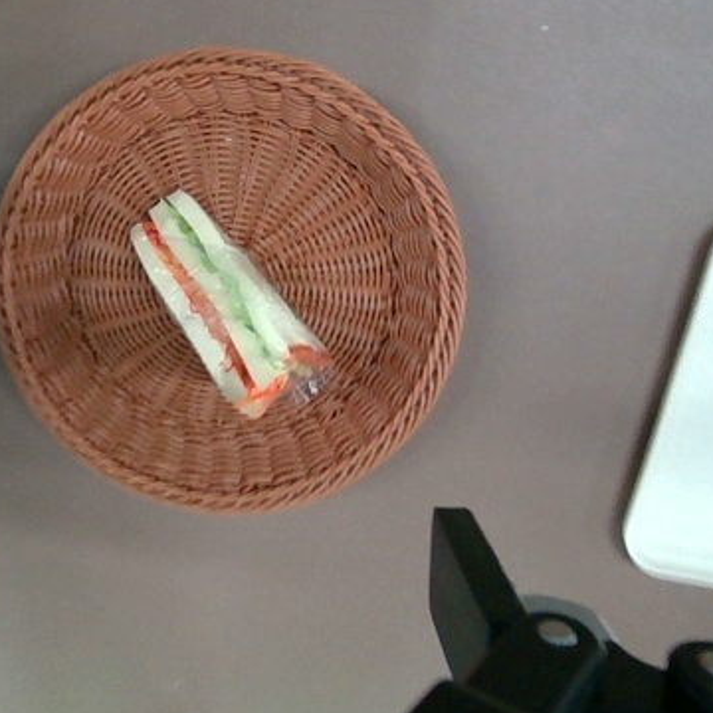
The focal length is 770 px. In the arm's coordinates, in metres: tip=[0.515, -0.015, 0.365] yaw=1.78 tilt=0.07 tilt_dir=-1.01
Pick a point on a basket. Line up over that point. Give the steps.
Basket: pixel (309, 173)
Going straight down, the gripper lands at: (282, 252)
Error right in the image: about 0.018 m
Error up in the image: about 0.050 m
Image right, in the arm's axes = (cos(yaw), sin(yaw)) = (cos(1.78), sin(1.78)) = (-0.208, 0.978)
Image up, in the arm's axes = (-sin(yaw), cos(yaw)) = (-0.978, -0.208)
Move = error right * image right + error up * image up = 0.018 * (-0.208, 0.978) + 0.050 * (-0.978, -0.208) = (-0.053, 0.007) m
New position = tip + move = (0.515, -0.015) + (-0.053, 0.007) = (0.462, -0.008) m
Distance to move = sqrt((-0.053)^2 + 0.007^2) = 0.053 m
Lined up already (within 0.02 m)? 0.053 >= 0.02, so no
